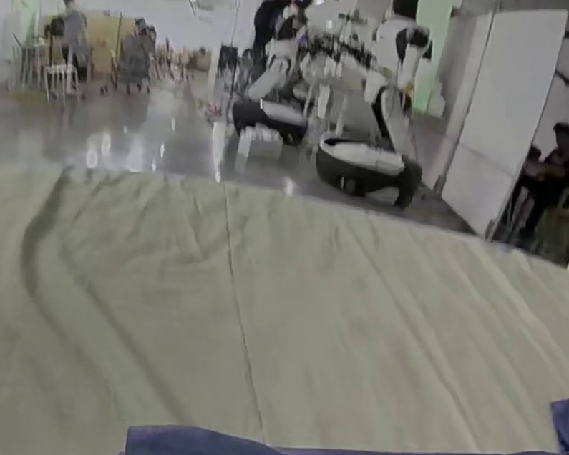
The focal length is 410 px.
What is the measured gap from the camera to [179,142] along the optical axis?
11.000ft

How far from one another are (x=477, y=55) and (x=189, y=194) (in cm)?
339.4

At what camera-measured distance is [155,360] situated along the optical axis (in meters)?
0.307

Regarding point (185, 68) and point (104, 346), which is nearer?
point (104, 346)

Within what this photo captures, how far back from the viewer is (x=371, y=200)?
110.70 inches

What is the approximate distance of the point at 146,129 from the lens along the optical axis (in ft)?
11.884

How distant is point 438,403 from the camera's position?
0.365m

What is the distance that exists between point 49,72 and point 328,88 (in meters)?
3.151

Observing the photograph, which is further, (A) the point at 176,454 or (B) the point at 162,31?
(B) the point at 162,31

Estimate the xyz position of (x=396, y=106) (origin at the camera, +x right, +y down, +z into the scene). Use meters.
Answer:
(0.770, -0.839, 2.729)

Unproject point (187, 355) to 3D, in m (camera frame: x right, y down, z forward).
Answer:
(-0.081, 0.107, 0.324)

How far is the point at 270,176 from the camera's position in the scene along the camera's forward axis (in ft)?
9.404

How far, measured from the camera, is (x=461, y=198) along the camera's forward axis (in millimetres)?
3122

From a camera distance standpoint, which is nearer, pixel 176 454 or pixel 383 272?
pixel 176 454

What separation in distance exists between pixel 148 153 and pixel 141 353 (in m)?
2.823

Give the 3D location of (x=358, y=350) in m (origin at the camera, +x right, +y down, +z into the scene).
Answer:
(0.079, 0.122, 0.405)

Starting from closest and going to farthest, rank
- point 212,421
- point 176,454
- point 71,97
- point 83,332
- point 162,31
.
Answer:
point 176,454 < point 212,421 < point 83,332 < point 71,97 < point 162,31

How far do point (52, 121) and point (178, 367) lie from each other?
4.014 m

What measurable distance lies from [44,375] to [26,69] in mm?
6327

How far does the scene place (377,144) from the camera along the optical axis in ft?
9.651

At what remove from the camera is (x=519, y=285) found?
2.564 ft

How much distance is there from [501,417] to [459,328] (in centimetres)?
15.7

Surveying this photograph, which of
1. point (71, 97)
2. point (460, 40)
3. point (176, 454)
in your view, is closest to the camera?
point (176, 454)
